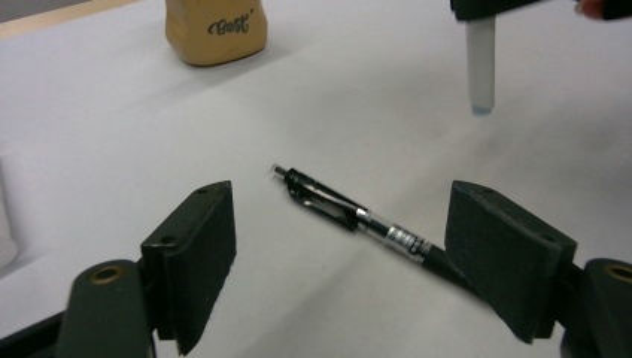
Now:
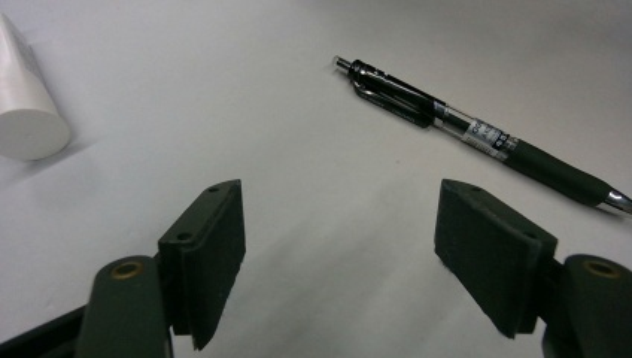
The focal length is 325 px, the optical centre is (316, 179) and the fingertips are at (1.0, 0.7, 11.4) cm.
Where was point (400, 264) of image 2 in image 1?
out of view
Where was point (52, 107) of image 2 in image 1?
[5, 227]
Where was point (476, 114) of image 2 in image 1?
[393, 220]
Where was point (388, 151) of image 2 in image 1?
[315, 257]
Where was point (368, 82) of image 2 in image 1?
[301, 189]
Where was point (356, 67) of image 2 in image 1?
[291, 176]
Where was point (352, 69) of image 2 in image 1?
[287, 177]
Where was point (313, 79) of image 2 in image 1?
[254, 185]
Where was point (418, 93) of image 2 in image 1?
[343, 201]
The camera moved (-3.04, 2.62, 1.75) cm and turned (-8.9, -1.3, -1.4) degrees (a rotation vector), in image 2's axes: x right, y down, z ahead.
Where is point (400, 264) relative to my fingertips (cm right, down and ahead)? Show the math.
In image 1: out of view, so can't triangulate
Depth ≈ 12.3 cm
Right of the camera = (x − centre x) × depth / focal length = (400 − 316) × 12.3 / 325 = 3.2 cm
Down from the camera = (y − centre y) × depth / focal length = (264 − 179) × 12.3 / 325 = 3.2 cm
From the fingertips = (right, down, depth) − fingertips = (3.2, 3.2, 12.3) − (1.0, 0.7, 11.4) = (2.2, 2.5, 0.9) cm
Between the fingers? no
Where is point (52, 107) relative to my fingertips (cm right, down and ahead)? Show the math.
In image 1: (5, 227)
Lens distortion: small
With the camera's turn undone = (5, 227) rotated by (8.9, 1.3, 1.4) degrees = (21, 168)
Disparity in y = 168 − 107 = 61 px
Pixels from centre = 168 − 179 = -11 px
Depth = (focal length × move down − pixels from centre × move ahead) / disparity = (325 × 2.62 − (-11) × 1.75) / 61 = (851.5 − (-19.25)) / 61 = 870.75 / 61 = 14.3 cm
Right of the camera ≈ -11.8 cm
Down from the camera ≈ -3.2 cm
From the fingertips = (right, down, depth) − fingertips = (-11.8, -3.2, 14.3) − (1.0, 0.7, 11.4) = (-12.8, -3.9, 2.9) cm
Between the fingers? no
